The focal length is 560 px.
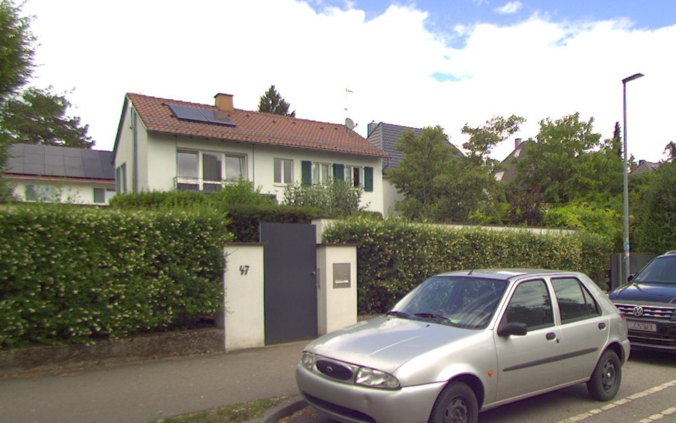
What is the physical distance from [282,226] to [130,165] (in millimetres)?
19095

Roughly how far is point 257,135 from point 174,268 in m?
18.1

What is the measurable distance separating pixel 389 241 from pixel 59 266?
16.6ft

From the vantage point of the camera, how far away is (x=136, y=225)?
7.18 m

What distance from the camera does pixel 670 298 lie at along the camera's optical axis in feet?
24.4

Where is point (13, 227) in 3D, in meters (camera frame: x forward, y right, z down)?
(6.34, -3.48, 0.18)

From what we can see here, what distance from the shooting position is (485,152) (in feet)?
49.7

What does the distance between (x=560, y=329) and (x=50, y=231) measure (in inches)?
219

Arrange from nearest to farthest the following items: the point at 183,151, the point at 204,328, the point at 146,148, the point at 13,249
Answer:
the point at 13,249 < the point at 204,328 < the point at 146,148 < the point at 183,151

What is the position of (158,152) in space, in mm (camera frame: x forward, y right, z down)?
(22898, -7003, -2167)

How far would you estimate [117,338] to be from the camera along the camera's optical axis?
6.89 meters

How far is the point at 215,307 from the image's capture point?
7632mm

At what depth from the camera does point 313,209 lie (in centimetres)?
1054

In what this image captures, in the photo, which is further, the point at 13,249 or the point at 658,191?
the point at 658,191

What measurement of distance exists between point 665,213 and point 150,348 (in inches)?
650

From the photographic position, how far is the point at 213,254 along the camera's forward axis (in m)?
7.65

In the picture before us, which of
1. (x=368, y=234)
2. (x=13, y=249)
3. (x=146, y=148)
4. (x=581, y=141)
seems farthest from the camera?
(x=581, y=141)

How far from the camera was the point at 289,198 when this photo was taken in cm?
1222

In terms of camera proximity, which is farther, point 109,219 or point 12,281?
point 109,219

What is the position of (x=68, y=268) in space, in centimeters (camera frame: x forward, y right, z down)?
(658, -303, 63)

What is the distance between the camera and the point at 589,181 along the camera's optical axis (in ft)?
126

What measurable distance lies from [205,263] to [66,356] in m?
1.94

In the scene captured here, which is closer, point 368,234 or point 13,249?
point 13,249
